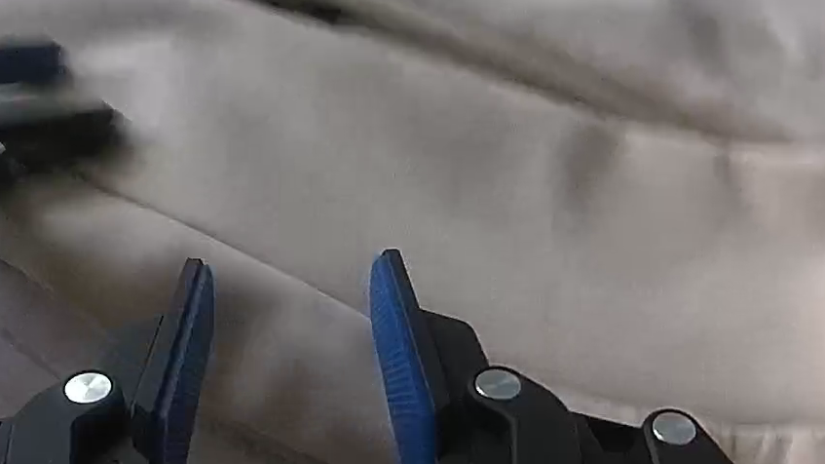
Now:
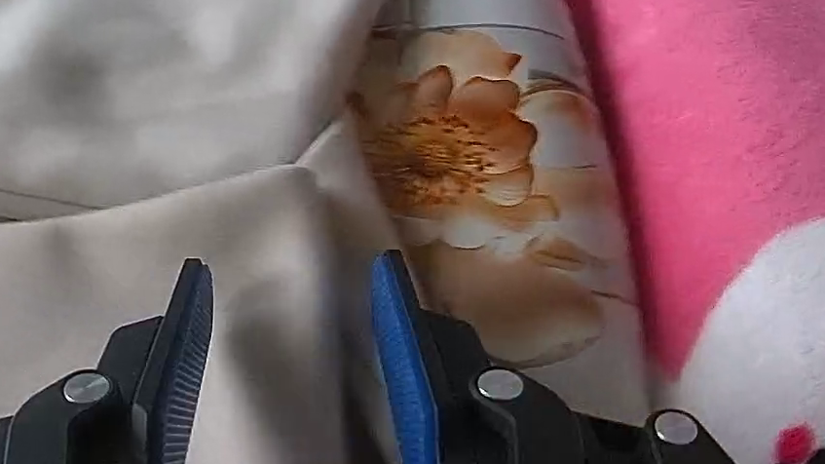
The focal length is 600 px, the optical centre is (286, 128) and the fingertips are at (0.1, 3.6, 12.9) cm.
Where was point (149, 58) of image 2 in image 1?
[747, 36]
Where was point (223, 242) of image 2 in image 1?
out of view
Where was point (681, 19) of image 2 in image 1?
out of view
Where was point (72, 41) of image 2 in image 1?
out of view
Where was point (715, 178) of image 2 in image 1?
out of view
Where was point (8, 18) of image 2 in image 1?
out of view
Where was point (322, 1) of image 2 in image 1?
out of view
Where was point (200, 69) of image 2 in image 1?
[787, 60]
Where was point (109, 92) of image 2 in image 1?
[728, 51]
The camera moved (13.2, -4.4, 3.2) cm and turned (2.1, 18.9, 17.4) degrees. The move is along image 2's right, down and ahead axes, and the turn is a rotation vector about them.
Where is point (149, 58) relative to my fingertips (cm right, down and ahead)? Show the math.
Same point in image 1: (747, 36)
Lens distortion: too large to triangulate
Depth ≈ 18.1 cm
Right of the camera = (x − centre x) × depth ÷ focal length = (149 − 286) × 18.1 ÷ 600 = -4.1 cm
Down from the camera = (y − centre y) × depth ÷ focal length = (58 − 128) × 18.1 ÷ 600 = -2.1 cm
From the fingertips = (right, down, depth) − fingertips = (-4.1, -2.1, 18.1) − (0.1, 3.6, 12.9) = (-4.2, -5.7, 5.2) cm
If I closed now, would that point be between the fingertips? no
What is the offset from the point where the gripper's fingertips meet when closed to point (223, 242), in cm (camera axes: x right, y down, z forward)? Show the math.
Same point in image 1: out of view, so can't triangulate
Depth ≈ 13.7 cm
Right of the camera = (x − centre x) × depth ÷ focal length = (223 − 286) × 13.7 ÷ 600 = -1.4 cm
Down from the camera = (y − centre y) × depth ÷ focal length = (242 − 128) × 13.7 ÷ 600 = 2.6 cm
From the fingertips = (right, down, depth) − fingertips = (-1.4, 2.6, 13.7) − (0.1, 3.6, 12.9) = (-1.5, -1.0, 0.8) cm
If I closed now, would that point be between the fingertips? maybe
